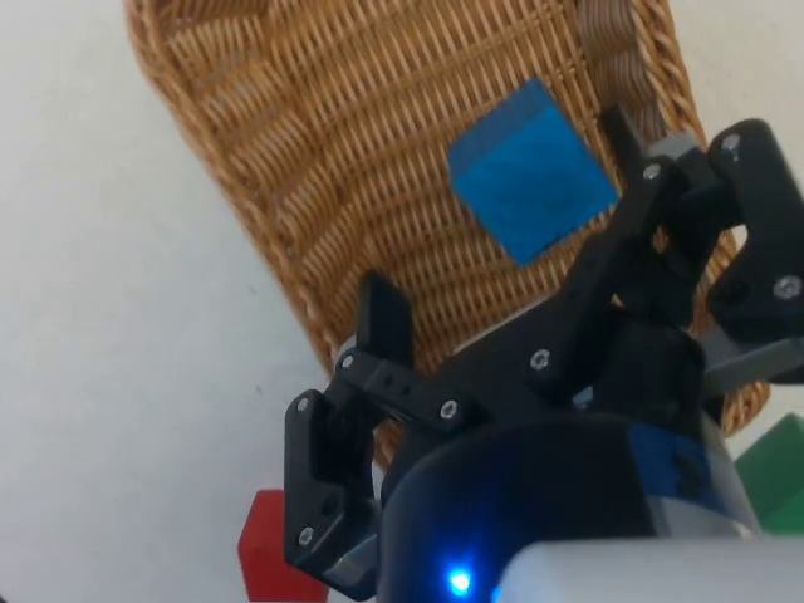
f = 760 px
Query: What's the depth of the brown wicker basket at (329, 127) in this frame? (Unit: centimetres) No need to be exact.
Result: Estimated at 36 cm.
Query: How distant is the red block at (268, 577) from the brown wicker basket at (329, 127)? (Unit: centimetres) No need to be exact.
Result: 28 cm
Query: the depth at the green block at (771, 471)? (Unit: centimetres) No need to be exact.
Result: Roughly 43 cm from the viewpoint.
